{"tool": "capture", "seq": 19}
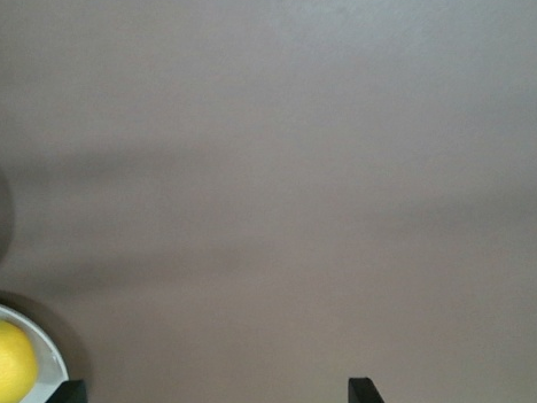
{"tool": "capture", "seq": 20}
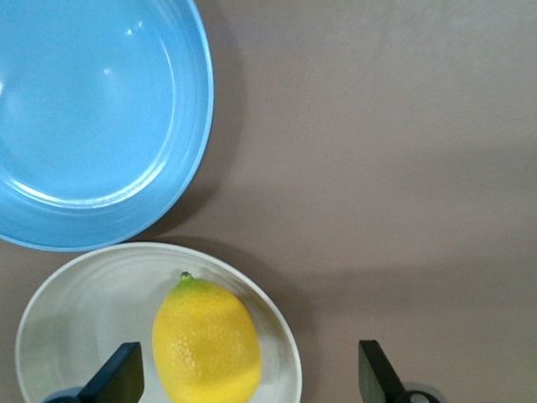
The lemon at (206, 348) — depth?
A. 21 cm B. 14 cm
A. 21 cm
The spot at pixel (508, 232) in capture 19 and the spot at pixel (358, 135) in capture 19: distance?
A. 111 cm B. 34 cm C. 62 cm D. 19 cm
D. 19 cm
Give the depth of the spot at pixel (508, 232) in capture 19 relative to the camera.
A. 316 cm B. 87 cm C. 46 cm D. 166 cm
C. 46 cm
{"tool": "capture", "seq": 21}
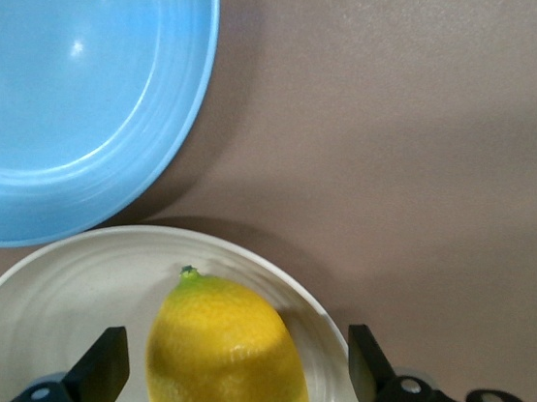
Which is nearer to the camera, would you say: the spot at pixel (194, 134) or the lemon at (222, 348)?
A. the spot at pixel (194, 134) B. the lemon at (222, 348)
B. the lemon at (222, 348)
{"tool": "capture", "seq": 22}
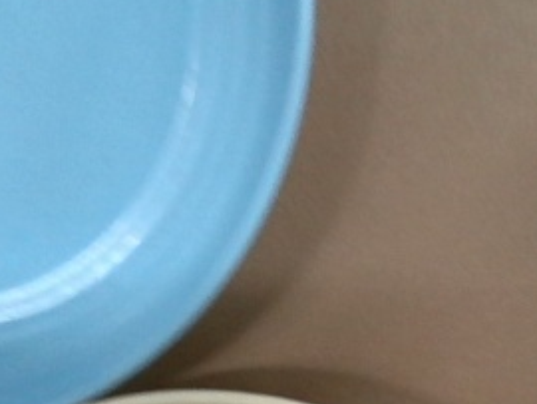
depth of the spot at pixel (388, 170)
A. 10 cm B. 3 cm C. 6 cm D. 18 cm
D. 18 cm
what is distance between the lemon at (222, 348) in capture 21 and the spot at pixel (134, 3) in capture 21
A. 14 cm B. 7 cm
A. 14 cm
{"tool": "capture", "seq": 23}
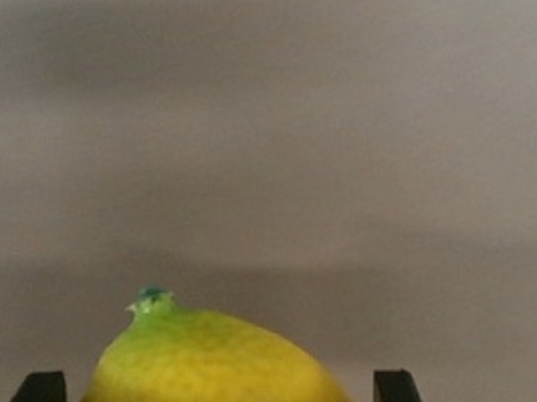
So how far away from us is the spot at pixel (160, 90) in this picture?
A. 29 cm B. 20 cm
B. 20 cm
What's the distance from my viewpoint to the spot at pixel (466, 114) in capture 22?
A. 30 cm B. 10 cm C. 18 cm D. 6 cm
C. 18 cm
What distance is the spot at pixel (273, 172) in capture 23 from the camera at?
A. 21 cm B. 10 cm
A. 21 cm
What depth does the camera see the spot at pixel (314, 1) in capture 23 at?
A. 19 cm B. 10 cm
A. 19 cm
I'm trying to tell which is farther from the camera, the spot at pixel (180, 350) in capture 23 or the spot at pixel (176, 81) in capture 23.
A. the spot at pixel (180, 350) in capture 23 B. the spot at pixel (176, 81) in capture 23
B. the spot at pixel (176, 81) in capture 23
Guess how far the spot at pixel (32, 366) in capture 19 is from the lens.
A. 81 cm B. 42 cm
B. 42 cm
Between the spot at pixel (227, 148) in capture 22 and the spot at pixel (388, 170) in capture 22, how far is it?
4 cm.
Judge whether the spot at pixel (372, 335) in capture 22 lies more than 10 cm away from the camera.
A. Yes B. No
A. Yes
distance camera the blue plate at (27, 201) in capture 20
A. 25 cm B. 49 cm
A. 25 cm
